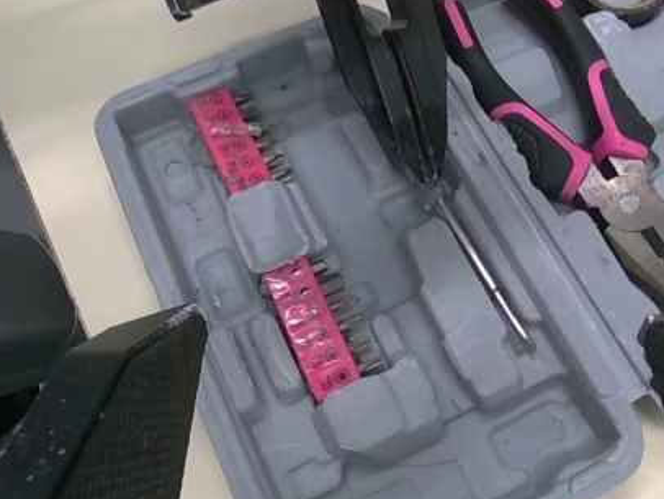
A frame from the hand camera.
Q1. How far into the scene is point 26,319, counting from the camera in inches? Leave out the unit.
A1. 15.0

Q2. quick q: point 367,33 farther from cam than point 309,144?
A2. no

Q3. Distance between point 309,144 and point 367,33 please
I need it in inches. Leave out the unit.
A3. 2.2

